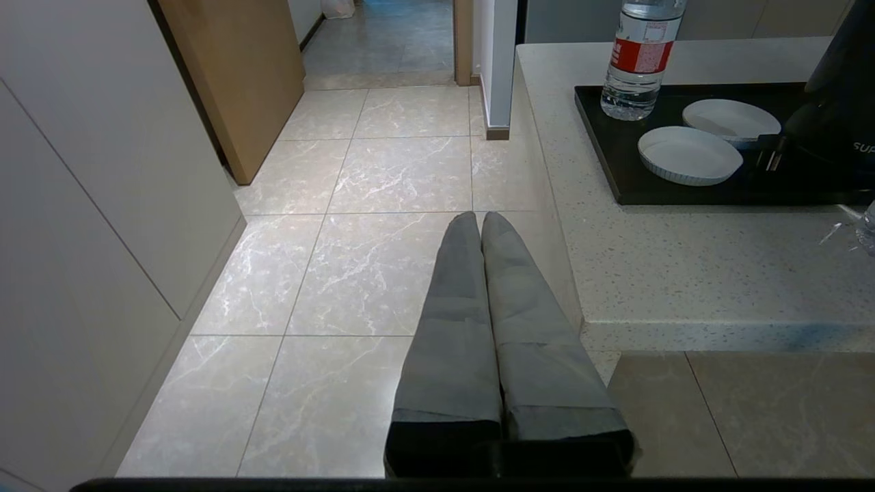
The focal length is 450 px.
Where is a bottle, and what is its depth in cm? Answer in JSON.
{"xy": [630, 84], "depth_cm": 53.2}
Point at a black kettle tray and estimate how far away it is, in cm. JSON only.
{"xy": [755, 186], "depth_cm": 45.6}
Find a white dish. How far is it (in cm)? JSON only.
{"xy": [688, 156], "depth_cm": 48.6}
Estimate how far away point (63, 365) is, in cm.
95.1
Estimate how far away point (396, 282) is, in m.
1.582
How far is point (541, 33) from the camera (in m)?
1.783
